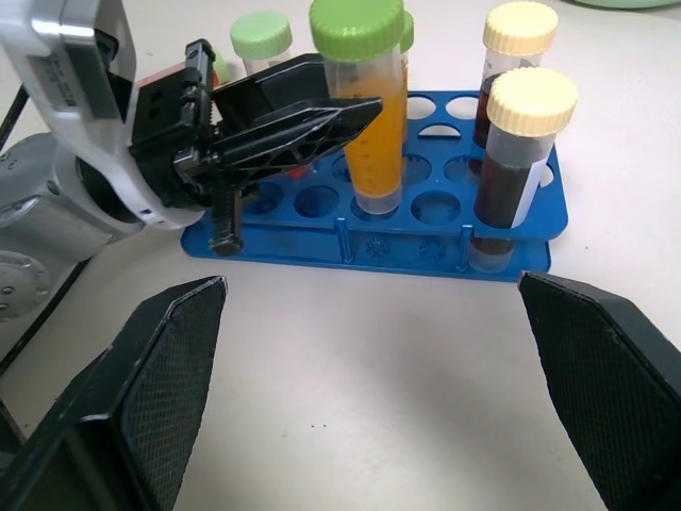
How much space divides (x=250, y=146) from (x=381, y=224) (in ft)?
0.29

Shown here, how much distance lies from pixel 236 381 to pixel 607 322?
205mm

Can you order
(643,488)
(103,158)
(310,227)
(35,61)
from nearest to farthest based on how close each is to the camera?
(643,488) < (35,61) < (103,158) < (310,227)

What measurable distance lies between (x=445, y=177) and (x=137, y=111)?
166mm

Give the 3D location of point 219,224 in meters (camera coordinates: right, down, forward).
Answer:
(-0.052, -0.014, 0.186)

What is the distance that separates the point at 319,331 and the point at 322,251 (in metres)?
0.05

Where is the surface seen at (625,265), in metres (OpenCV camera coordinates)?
(0.169, 0.006, 0.247)

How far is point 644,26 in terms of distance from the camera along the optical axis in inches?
15.29

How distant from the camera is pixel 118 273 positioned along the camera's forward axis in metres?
0.29

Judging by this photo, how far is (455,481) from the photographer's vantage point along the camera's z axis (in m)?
0.20

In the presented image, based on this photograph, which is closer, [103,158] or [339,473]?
[103,158]

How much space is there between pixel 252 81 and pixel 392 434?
184 mm

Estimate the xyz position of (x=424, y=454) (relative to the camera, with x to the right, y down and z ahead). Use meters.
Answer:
(0.042, 0.096, 0.204)

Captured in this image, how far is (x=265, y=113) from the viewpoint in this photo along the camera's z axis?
20.6 cm

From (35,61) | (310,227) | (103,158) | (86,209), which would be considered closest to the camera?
(35,61)

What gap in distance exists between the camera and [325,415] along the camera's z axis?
0.22 m

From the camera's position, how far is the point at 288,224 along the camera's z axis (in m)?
0.24

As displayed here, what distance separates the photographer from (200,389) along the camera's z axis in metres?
0.08

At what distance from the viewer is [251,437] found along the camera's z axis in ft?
0.72

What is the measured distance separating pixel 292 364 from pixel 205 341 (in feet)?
0.53

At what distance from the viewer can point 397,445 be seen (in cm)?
20.7

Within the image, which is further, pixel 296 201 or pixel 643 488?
pixel 296 201

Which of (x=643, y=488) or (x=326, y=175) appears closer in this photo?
(x=643, y=488)
